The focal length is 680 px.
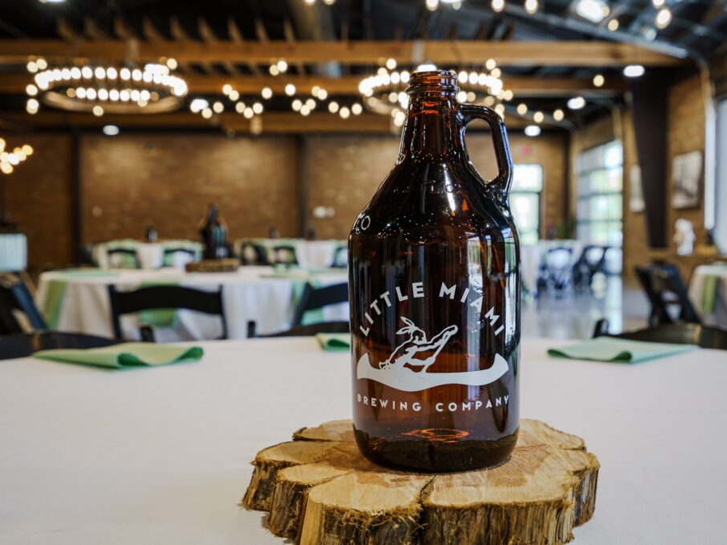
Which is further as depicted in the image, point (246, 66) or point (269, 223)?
point (269, 223)

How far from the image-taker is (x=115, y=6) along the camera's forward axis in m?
9.42

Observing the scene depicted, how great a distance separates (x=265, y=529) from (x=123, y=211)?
669 inches

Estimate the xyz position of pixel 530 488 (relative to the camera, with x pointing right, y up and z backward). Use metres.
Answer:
(0.12, -0.15, -0.49)

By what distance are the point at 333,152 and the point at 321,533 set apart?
15988 millimetres

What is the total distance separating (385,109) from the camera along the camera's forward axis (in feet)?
28.0

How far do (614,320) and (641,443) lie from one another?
7084 mm

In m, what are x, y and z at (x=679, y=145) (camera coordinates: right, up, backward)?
(5.12, 2.06, -11.23)

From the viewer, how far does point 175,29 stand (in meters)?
9.03

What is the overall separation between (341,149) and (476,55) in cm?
697

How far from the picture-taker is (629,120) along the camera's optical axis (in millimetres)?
12902

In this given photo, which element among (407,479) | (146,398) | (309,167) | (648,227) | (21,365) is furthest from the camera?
(309,167)

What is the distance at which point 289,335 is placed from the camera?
174 cm

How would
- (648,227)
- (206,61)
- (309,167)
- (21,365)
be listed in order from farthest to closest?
(309,167)
(648,227)
(206,61)
(21,365)

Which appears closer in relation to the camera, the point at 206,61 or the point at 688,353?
the point at 688,353

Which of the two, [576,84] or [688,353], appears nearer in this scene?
[688,353]

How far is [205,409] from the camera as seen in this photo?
2.90 ft

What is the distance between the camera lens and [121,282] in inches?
132

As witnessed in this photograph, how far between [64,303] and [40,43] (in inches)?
298

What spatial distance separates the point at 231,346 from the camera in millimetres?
1412

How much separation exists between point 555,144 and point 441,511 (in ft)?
55.1

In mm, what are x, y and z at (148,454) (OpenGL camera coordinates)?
(-221, -187, -699)

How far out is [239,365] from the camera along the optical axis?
1200mm
